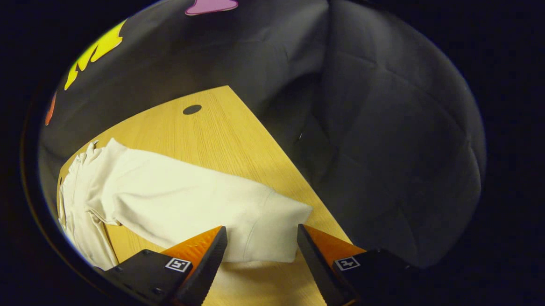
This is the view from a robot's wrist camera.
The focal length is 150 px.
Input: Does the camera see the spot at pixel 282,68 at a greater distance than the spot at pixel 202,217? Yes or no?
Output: Yes.
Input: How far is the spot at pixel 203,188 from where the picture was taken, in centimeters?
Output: 18.5 centimeters.
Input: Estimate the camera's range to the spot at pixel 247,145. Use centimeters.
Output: 26.1 centimeters.
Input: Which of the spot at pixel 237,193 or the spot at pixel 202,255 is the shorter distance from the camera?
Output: The spot at pixel 202,255.
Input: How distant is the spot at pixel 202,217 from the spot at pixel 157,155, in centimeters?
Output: 17.8 centimeters.
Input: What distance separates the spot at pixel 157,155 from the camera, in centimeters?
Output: 22.7 centimeters.
